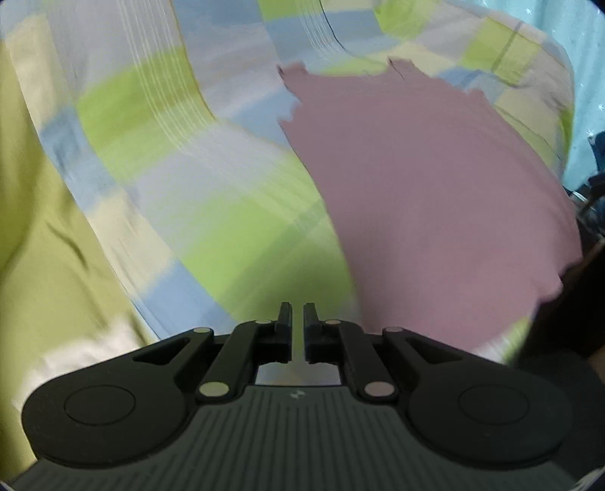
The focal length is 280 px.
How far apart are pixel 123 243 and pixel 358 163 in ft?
0.859

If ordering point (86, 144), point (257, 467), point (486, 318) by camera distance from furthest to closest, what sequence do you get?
point (86, 144)
point (486, 318)
point (257, 467)

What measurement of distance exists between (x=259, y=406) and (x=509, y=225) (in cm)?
27.9

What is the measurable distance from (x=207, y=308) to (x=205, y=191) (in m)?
0.130

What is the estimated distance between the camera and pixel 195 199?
0.278 m

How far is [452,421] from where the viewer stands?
0.043m

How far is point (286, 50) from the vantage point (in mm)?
419

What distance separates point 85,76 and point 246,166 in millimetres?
250

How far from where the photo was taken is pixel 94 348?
0.651 ft

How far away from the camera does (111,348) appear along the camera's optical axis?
0.644ft

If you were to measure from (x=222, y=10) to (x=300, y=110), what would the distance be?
0.212 meters

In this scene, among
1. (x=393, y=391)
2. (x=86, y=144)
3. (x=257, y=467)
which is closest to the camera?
(x=257, y=467)

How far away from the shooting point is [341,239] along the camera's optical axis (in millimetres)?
234

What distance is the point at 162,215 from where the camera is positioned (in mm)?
269

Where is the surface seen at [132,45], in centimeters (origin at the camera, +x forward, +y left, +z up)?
(24.5, 21.2, 25.2)

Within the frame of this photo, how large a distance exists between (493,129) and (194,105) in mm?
437

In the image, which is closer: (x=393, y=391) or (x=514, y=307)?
(x=393, y=391)

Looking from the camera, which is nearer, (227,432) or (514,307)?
(227,432)

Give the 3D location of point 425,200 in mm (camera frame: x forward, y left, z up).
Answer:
(240, -118, 38)

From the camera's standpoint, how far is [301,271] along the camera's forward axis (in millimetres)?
222

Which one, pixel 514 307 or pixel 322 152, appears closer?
pixel 514 307

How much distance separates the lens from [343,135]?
1.044 feet

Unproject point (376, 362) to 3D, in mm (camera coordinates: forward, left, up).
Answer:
(73, -22, -34)
